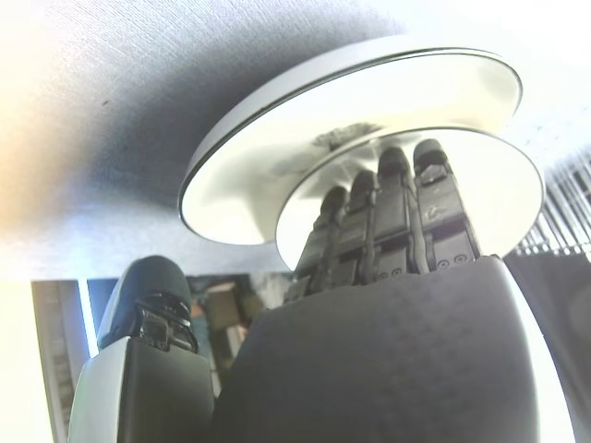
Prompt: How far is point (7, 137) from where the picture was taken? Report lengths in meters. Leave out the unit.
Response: 0.105

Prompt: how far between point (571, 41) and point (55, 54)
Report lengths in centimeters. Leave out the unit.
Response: 23.5

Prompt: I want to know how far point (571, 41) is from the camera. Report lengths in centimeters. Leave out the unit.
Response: 16.2

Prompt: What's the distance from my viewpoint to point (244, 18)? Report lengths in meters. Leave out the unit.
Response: 0.094

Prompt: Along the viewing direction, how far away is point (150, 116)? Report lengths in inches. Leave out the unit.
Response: 4.7

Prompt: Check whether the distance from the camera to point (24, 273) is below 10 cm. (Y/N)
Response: N.

